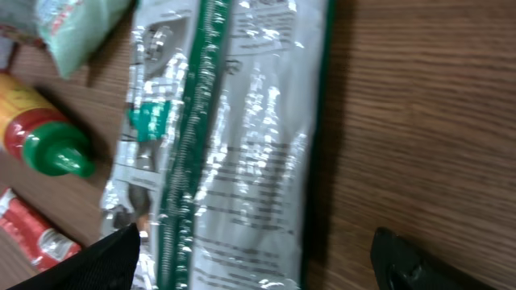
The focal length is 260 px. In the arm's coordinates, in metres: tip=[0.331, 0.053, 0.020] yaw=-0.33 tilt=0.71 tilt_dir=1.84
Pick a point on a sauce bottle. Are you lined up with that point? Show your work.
Sauce bottle: at (42, 139)
Where the gripper would land if lowered straight down: (271, 233)
Error right in the image ≈ -0.163 m
Error up in the image ≈ 0.048 m
Image right, in the arm's axes = (cos(yaw), sin(yaw)) = (cos(-0.33), sin(-0.33)) = (0.946, -0.324)
Image up, in the arm's axes = (-sin(yaw), cos(yaw)) = (0.324, 0.946)
Move = error right × image right + error up × image up = -0.163 × (0.946, -0.324) + 0.048 × (0.324, 0.946) = (-0.139, 0.098) m
Target = tip + move = (0.331, 0.053) + (-0.139, 0.098) = (0.192, 0.151) m
Distance to move = √((-0.139)² + 0.098²) = 0.170 m
Lined up (within 0.02 m)? 0.170 ≥ 0.02, so no
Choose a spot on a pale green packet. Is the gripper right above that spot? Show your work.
Pale green packet: at (76, 21)
Where the gripper would land if lowered straight down: (271, 233)
Error right in the image ≈ -0.153 m
Error up in the image ≈ 0.137 m
Image right, in the arm's axes = (cos(yaw), sin(yaw)) = (cos(-0.33), sin(-0.33)) = (0.946, -0.324)
Image up, in the arm's axes = (-sin(yaw), cos(yaw)) = (0.324, 0.946)
Move = error right × image right + error up × image up = -0.153 × (0.946, -0.324) + 0.137 × (0.324, 0.946) = (-0.100, 0.179) m
Target = tip + move = (0.331, 0.053) + (-0.100, 0.179) = (0.231, 0.232) m
Distance to move = √((-0.100)² + 0.179²) = 0.205 m
Lined up (within 0.02 m)? 0.205 ≥ 0.02, so no
